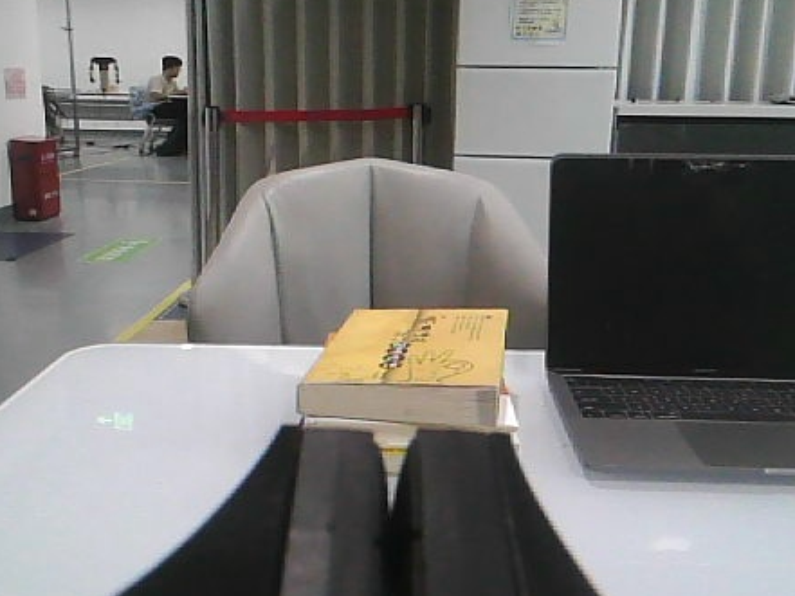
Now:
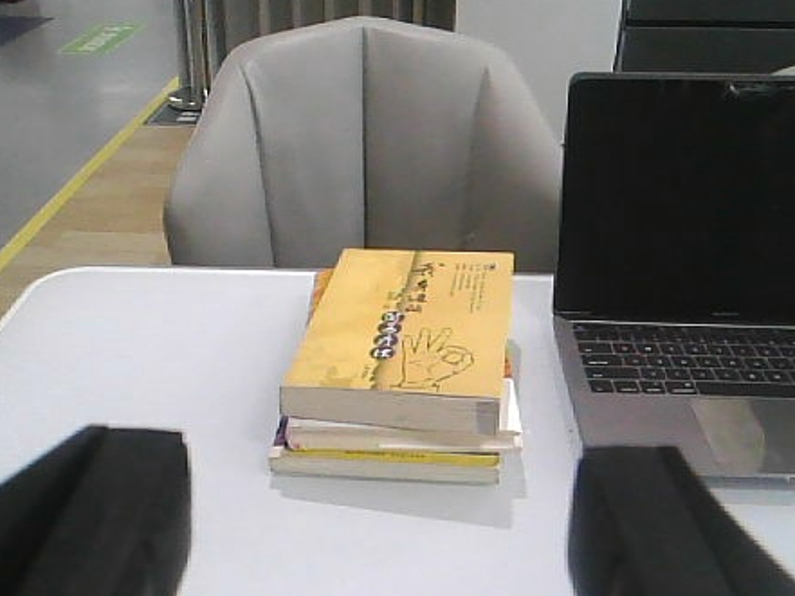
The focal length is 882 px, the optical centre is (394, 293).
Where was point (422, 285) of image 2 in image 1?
[426, 328]
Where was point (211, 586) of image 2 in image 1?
hidden
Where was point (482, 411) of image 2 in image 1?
[482, 400]
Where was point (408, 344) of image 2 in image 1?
[414, 360]
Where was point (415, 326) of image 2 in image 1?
[420, 350]
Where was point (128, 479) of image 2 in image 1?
on the gripper
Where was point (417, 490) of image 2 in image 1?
hidden
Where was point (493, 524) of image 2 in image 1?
hidden
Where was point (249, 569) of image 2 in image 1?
hidden
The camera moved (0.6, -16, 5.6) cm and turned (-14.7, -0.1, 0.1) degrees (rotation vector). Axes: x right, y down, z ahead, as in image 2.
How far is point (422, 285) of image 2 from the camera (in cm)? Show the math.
Match in image 1: (426, 328)
Lens distortion: small
With the camera's turn undone = (426, 328) rotated by (14.7, 0.1, -0.1) degrees = (428, 99)
Parallax in y = 99 - 285 = -186 px
Pixels from centre = 99 - 293 = -194 px
Depth = (focal length * move down - pixels from centre * move ahead) / parallax = (882 * (-16) - (-194) * 5.6) / (-186) = (-14112 - (-1086.4)) / (-186) = -13025.6 / (-186) = 70.0 cm
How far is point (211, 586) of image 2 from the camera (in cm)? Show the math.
Match in image 1: hidden, so can't triangulate
Depth ≈ 51.2 cm
